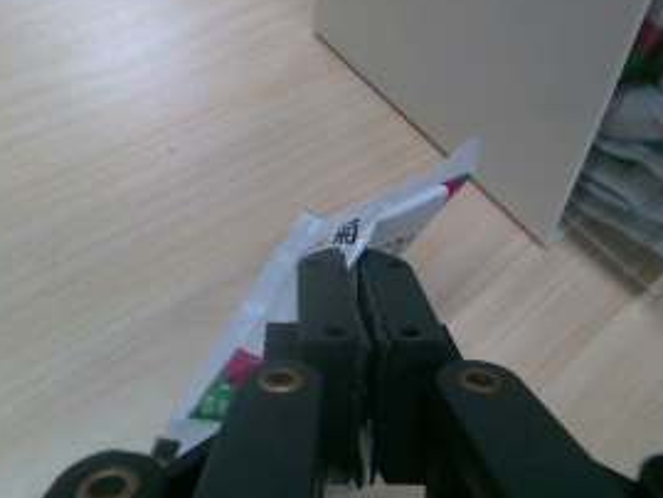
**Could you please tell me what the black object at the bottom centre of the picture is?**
It is a robotic gripper with its jaws close together.

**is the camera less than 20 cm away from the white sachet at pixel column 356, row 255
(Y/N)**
Y

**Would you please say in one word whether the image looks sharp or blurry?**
Blurry

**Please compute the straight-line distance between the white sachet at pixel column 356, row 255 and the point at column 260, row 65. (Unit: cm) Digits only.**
11.6

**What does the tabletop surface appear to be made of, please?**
Light wood or wood-effect laminate

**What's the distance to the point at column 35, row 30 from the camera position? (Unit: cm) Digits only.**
19.4

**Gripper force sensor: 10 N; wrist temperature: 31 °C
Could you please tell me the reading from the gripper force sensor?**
The gripper force sensor reads 10 N.

